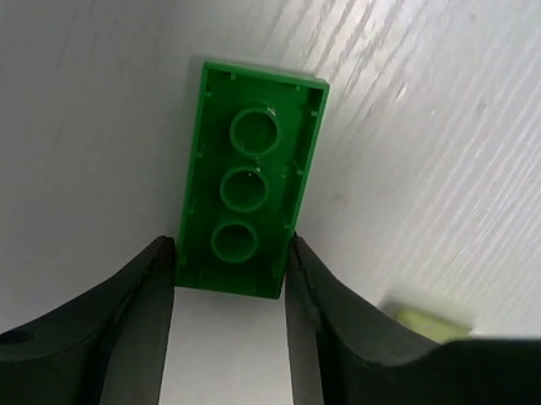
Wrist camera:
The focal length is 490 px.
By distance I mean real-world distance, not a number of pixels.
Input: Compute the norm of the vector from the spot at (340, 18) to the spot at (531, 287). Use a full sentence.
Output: In the real scene, the spot at (340, 18) and the spot at (531, 287) are separated by 109 mm, point to point.
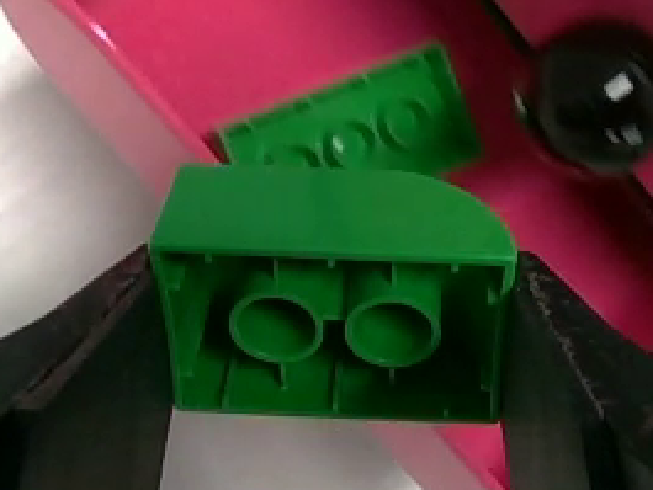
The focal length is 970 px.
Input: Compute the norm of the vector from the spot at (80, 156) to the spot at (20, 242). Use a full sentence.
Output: In the real scene, the spot at (80, 156) and the spot at (20, 242) are separated by 30 mm, point to point.
